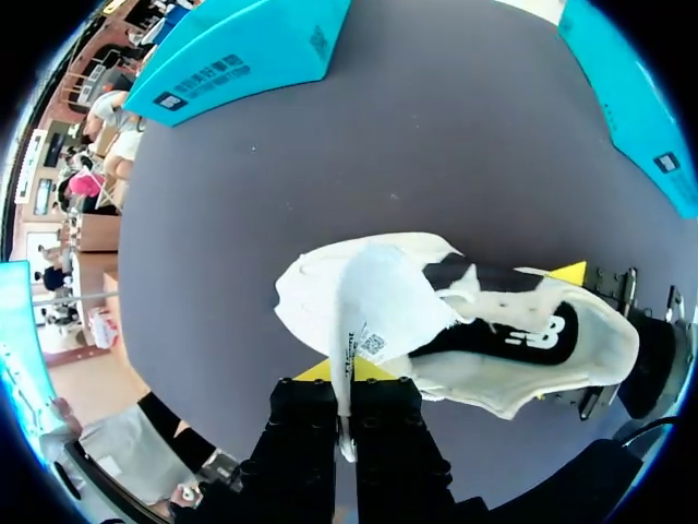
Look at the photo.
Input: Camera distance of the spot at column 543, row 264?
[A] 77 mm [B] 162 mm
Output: [B] 162 mm
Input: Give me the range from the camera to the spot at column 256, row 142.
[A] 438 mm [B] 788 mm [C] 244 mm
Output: [C] 244 mm
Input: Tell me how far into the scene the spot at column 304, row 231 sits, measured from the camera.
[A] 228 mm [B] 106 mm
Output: [A] 228 mm
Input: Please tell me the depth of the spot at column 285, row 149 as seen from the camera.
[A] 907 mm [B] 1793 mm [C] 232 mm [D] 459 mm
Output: [C] 232 mm
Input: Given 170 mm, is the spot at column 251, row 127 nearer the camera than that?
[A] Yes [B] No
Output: [B] No
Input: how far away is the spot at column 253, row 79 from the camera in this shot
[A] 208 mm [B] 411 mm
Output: [A] 208 mm
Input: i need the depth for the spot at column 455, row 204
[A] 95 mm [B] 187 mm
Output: [B] 187 mm
